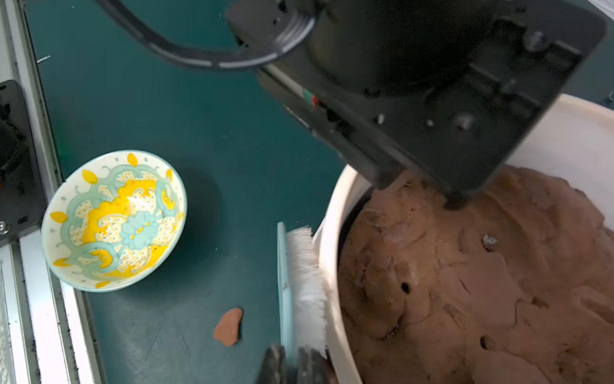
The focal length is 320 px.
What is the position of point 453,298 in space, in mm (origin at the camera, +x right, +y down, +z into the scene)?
(84, 58, 198)

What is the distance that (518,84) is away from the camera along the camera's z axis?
0.098 metres

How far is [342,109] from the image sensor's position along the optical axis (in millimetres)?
108

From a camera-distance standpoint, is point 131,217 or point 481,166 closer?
point 481,166

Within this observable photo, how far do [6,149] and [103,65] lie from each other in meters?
0.159

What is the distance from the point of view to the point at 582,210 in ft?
0.718

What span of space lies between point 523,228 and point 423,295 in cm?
7.8

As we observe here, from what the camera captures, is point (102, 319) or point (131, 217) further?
point (131, 217)

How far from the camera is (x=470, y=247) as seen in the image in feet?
0.692

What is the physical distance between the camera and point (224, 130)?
0.386 metres

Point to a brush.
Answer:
(304, 283)

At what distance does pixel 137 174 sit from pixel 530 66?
1.076ft

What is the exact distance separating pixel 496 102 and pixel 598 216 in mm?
180

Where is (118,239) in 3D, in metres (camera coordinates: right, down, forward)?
(-0.195, 0.045, 0.317)

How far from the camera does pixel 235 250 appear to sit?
1.076ft

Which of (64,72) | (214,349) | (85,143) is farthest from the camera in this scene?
(64,72)

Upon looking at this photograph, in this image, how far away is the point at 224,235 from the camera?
1.095ft

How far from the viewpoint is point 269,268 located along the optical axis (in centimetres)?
32.3
